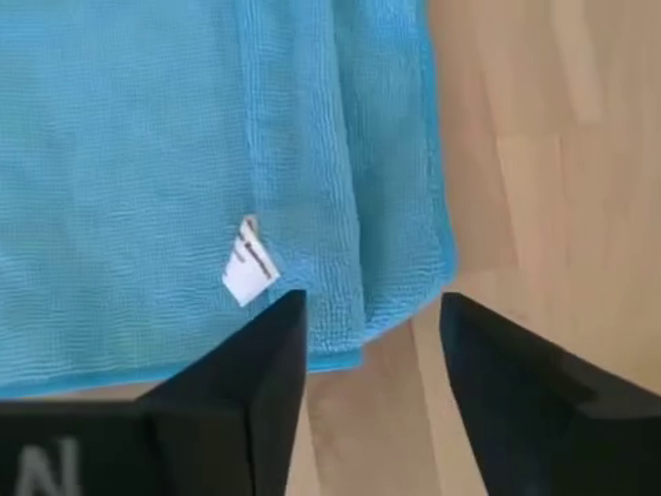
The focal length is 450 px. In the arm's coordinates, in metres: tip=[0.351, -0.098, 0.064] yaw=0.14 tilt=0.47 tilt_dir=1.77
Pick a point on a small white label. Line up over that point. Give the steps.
Small white label: at (245, 265)
Where the gripper would land: (360, 313)
Offset right in the image ≈ -0.044 m
Offset up in the image ≈ 0.018 m
Image right, in the arm's axes = (cos(yaw), sin(yaw)) = (cos(0.14), sin(0.14)) = (0.990, 0.140)
Image up, in the arm's axes = (-sin(yaw), cos(yaw)) = (-0.140, 0.990)
Move = offset right · image right + offset up · image up = -0.044 · (0.990, 0.140) + 0.018 · (-0.140, 0.990) = (-0.046, 0.012) m
New position = tip + move = (0.351, -0.098) + (-0.046, 0.012) = (0.305, -0.086) m
Length of the move = √((-0.046)² + 0.012²) = 0.048 m
Lined up before moving (within 0.02 m)? 0.048 ≥ 0.02, so no
